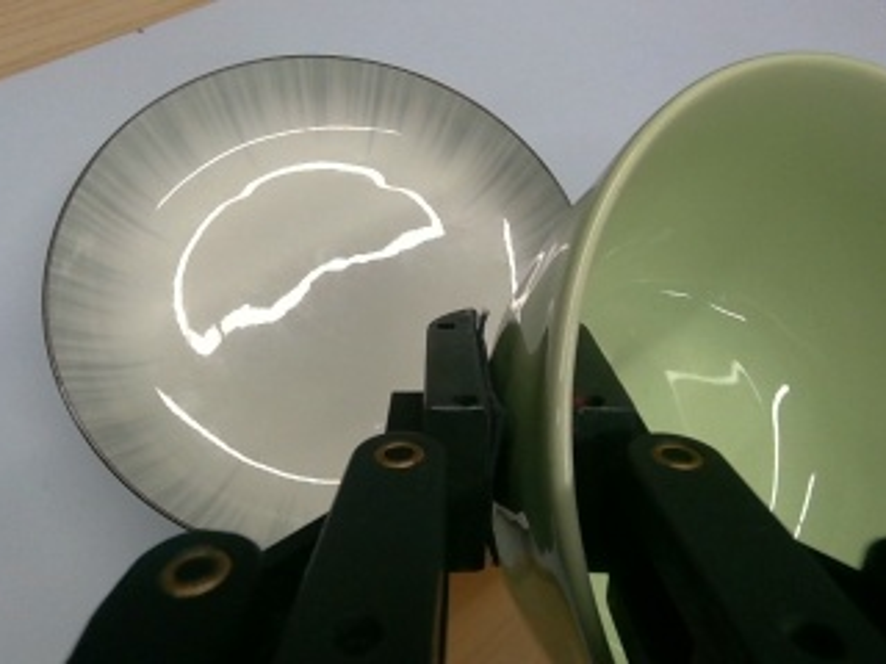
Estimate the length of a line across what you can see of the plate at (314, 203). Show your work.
Physical span ≈ 17.7 cm
Edges: (97, 453), (440, 84)
Apparent span = sqrt((440 - 97)^2 + (453 - 84)^2) = 504 px
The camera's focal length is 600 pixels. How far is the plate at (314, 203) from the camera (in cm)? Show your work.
Distance from the camera = focal length * physical span / apparent span = 600 * 17.7 / 504 = 21.1 cm
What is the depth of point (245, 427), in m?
0.200
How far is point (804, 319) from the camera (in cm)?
16.4
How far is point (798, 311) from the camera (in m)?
0.164
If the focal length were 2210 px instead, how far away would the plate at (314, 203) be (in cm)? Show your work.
Distance from the camera = focal length * physical span / apparent span = 2210 * 17.7 / 504 = 77.6 cm
